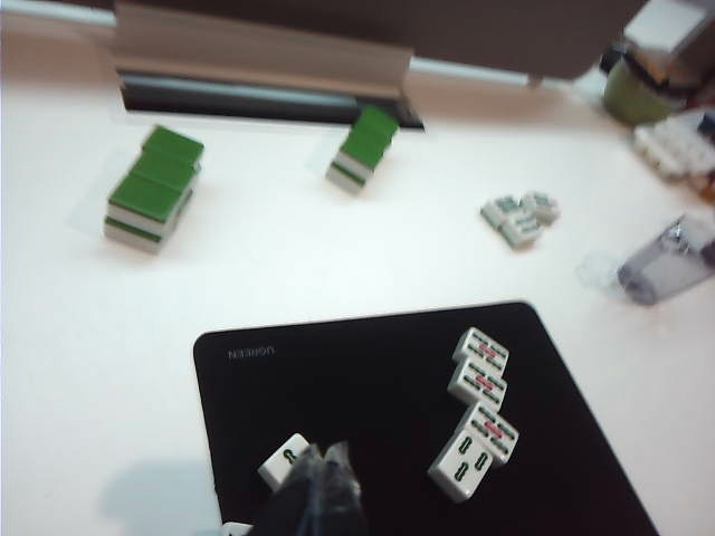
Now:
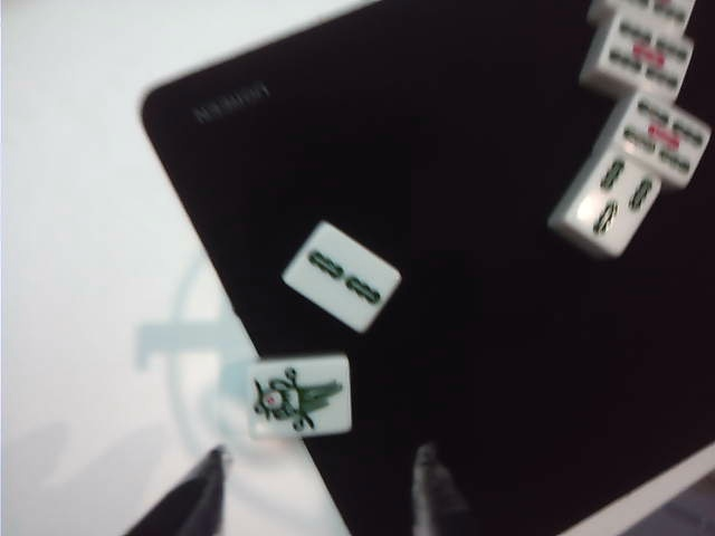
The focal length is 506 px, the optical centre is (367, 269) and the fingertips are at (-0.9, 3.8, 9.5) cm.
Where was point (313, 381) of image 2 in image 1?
out of view
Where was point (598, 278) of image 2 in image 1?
[455, 514]
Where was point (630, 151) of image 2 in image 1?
[474, 433]
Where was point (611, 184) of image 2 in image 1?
[464, 451]
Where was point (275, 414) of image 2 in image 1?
out of view
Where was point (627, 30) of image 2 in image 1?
[472, 367]
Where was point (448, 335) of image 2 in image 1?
out of view
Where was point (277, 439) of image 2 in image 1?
out of view
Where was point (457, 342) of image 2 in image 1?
out of view
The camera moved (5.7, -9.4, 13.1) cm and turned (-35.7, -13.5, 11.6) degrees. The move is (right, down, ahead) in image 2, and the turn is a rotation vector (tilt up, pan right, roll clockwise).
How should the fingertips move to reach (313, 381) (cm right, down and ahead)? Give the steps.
Match in image 1: out of view, so can't triangulate
Depth by eye ≈ 21.7 cm
Right of the camera = (x − centre x) × depth / focal length = (313 − 367) × 21.7 / 506 = -2.3 cm
Down from the camera = (y − centre y) × depth / focal length = (381 − 269) × 21.7 / 506 = 4.8 cm
Offset = (right, down, depth) − fingertips = (-2.3, 4.8, 21.7) − (-0.9, 3.8, 9.5) = (-1.4, 1.0, 12.2) cm
Between the fingers? no
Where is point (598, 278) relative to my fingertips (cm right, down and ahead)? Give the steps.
Match in image 1: (455, 514)
Lens distortion: small
With the camera's turn undone = (455, 514) rotated by (35.7, 13.5, -11.6) degrees = (592, 152)
Parallax in y = 152 − 278 = -126 px
Pixels from centre = 152 − 269 = -117 px
Depth = (focal length × move down − pixels from centre × move ahead) / parallax = (506 × (-9.4) − (-117) × 13.1) / (-126) = (-4756.4 − (-1532.7)) / (-126) = -3223.7 / (-126) = 25.6 cm
Right of the camera = (x − centre x) × depth / focal length = (598 − 367) × 25.6 / 506 = 11.7 cm
Down from the camera = (y − centre y) × depth / focal length = (278 − 269) × 25.6 / 506 = 0.5 cm
Offset = (right, down, depth) − fingertips = (11.7, 0.5, 25.6) − (-0.9, 3.8, 9.5) = (12.6, -3.3, 16.1) cm
Between the fingers? no
